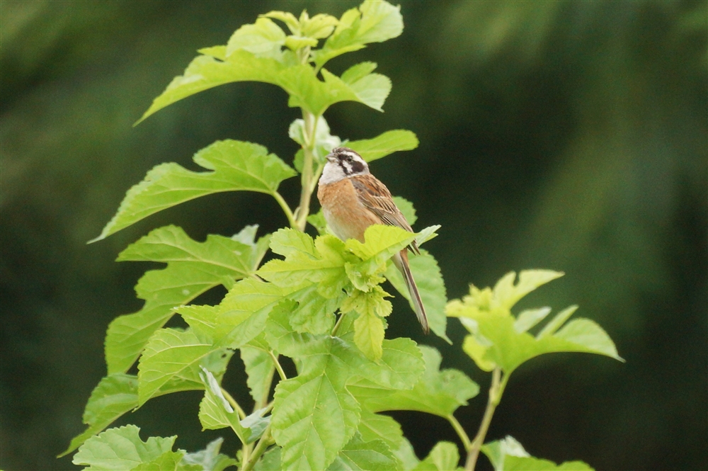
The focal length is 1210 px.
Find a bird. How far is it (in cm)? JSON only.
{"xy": [364, 211], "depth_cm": 100.2}
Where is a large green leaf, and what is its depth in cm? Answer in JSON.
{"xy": [272, 74], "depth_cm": 83.0}
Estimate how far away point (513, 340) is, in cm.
86.2
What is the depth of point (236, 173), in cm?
83.3
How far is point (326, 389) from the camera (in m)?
0.675
